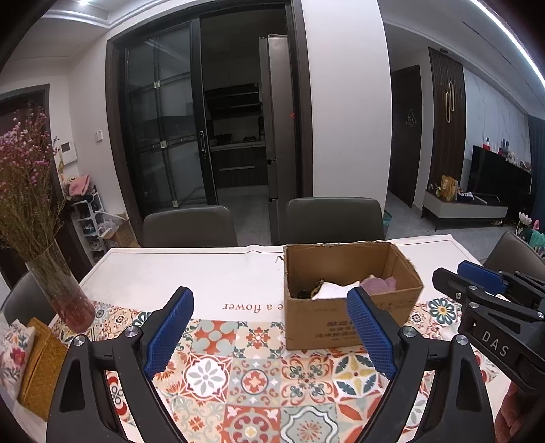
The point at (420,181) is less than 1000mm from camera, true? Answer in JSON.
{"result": false}
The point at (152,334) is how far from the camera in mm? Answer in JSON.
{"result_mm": 69}
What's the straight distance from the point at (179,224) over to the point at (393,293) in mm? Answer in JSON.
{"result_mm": 690}
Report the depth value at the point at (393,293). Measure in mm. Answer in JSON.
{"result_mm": 266}
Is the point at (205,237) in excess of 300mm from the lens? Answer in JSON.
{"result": true}
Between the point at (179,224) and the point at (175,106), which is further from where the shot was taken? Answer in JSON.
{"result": "point at (175,106)"}
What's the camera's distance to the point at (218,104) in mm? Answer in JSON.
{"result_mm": 2929}
